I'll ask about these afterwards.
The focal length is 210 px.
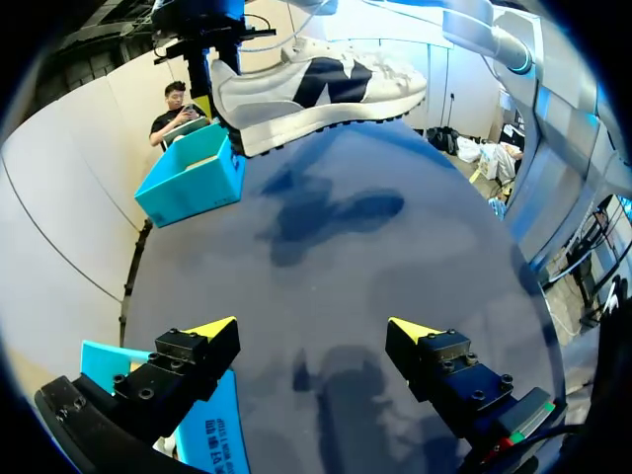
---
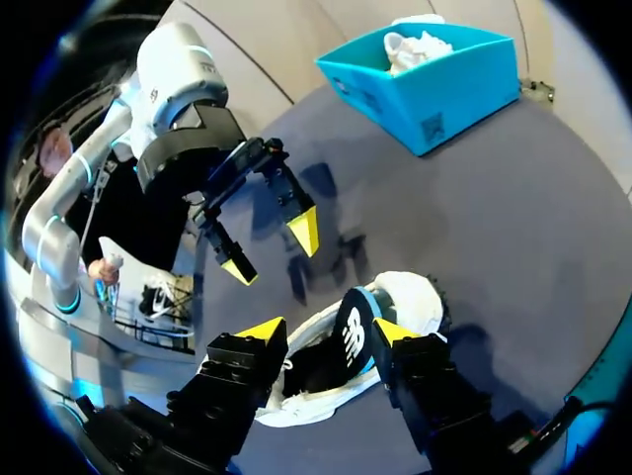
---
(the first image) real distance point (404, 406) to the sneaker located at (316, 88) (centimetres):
41
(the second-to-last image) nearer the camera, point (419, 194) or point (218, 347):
point (218, 347)
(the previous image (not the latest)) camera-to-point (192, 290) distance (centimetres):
37
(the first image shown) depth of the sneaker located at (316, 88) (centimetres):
17
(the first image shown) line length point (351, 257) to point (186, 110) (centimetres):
187
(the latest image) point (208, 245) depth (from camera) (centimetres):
54
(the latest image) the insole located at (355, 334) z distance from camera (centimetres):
14
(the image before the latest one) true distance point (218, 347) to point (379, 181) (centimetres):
50
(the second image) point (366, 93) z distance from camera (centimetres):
28
